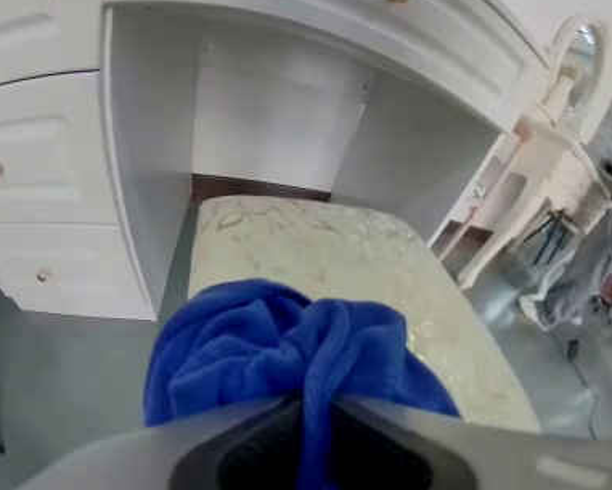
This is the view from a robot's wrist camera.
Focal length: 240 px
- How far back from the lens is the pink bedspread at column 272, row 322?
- I don't see a pink bedspread.
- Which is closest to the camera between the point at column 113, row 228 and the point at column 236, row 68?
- the point at column 113, row 228
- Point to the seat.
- column 320, row 240
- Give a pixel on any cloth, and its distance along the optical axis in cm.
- column 265, row 343, 11.2 cm
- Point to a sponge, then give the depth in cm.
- I can't answer that: there isn't a sponge in the photo.
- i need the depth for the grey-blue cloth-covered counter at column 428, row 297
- I can't spot any grey-blue cloth-covered counter.
